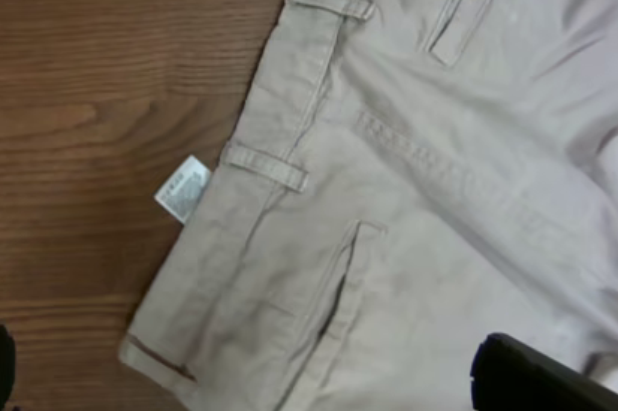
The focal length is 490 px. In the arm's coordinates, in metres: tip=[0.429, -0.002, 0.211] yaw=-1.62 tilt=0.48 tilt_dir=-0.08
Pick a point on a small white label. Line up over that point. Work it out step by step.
Small white label: at (177, 195)
Spot straight below the gripper: (240, 239)
Error right in the picture ≈ -0.040 m
Error up in the picture ≈ 0.028 m
Picture right, in the arm's axes = (cos(yaw), sin(yaw)) = (cos(-1.62), sin(-1.62)) = (-0.049, -0.999)
Picture up, in the arm's axes = (-sin(yaw), cos(yaw)) = (0.999, -0.049)
Move = error right · picture right + error up · picture up = -0.040 · (-0.049, -0.999) + 0.028 · (0.999, -0.049) = (0.030, 0.039) m
Goal = tip + move = (0.429, -0.002) + (0.030, 0.039) = (0.459, 0.037) m
Distance to move = √(0.030² + 0.039²) = 0.049 m
Lined up to begin with (within 0.02 m)? 0.049 ≥ 0.02, so no
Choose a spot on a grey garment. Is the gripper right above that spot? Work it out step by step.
Grey garment: at (466, 186)
Spot straight below the gripper: (240, 239)
Error right in the picture ≈ 0.144 m
Error up in the picture ≈ 0.035 m
Picture right, in the arm's axes = (cos(yaw), sin(yaw)) = (cos(-1.62), sin(-1.62)) = (-0.049, -0.999)
Picture up, in the arm's axes = (-sin(yaw), cos(yaw)) = (0.999, -0.049)
Move = error right · picture right + error up · picture up = 0.144 · (-0.049, -0.999) + 0.035 · (0.999, -0.049) = (0.028, -0.146) m
Goal = tip + move = (0.429, -0.002) + (0.028, -0.146) = (0.457, -0.148) m
Distance to move = √(0.028² + (-0.146)²) = 0.149 m
Lined up (within 0.02 m)? 0.149 ≥ 0.02, so no
